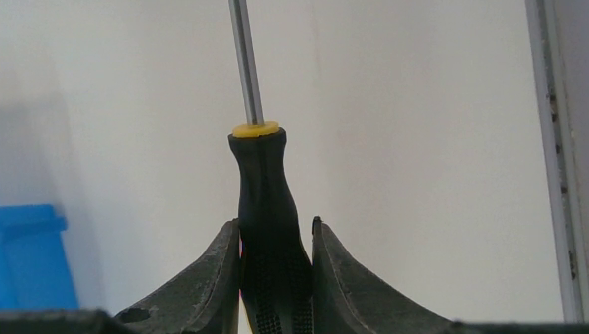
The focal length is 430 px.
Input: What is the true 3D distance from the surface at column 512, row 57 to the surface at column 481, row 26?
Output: approximately 4.5 cm
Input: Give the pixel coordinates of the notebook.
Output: No notebook in view, so I can't say.
